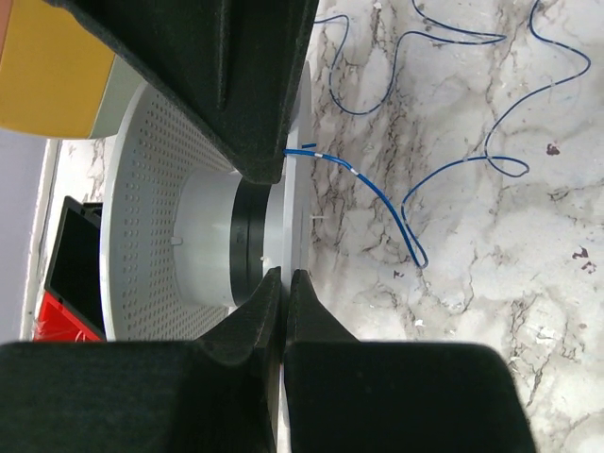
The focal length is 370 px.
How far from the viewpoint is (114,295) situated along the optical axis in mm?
131

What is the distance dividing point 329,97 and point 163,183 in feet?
0.723

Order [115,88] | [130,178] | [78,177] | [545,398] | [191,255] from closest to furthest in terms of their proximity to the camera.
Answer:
1. [130,178]
2. [191,255]
3. [545,398]
4. [115,88]
5. [78,177]

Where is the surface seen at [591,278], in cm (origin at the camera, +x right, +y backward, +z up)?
(21.0, -26.9, -3.5)

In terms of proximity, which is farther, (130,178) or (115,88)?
(115,88)

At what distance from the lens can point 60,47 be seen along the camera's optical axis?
0.288 meters

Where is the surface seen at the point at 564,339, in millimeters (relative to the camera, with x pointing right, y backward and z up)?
(198, -279, -83)

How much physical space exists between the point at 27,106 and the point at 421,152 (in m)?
0.323

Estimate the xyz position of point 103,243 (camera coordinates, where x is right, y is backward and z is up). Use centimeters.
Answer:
(-7.0, -12.7, -0.4)

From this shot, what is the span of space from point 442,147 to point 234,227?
205 mm

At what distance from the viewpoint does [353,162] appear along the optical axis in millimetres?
339

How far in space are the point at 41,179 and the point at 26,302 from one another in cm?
21.1

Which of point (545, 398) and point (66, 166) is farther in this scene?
point (66, 166)

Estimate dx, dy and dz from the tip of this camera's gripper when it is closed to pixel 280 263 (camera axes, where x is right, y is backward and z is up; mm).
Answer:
(-5, -33, 3)

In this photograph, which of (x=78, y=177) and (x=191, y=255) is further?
(x=78, y=177)

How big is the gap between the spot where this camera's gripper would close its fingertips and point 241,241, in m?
0.042

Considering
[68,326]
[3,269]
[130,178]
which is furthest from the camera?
[3,269]

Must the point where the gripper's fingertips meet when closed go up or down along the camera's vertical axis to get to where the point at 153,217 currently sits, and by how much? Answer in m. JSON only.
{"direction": "up", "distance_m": 0.025}

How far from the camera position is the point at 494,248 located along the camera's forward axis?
29.5 cm

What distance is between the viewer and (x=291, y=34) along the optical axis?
0.105m

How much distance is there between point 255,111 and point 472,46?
0.823ft

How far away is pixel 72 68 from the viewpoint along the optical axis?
0.303 meters

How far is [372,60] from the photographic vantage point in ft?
1.063

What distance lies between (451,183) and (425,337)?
135mm

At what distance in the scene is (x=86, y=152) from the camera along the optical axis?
49.8 centimetres

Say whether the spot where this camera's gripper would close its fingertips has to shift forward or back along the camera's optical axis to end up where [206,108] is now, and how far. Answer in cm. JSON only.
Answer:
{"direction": "back", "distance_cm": 3.8}

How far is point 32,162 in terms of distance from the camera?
21.20 inches
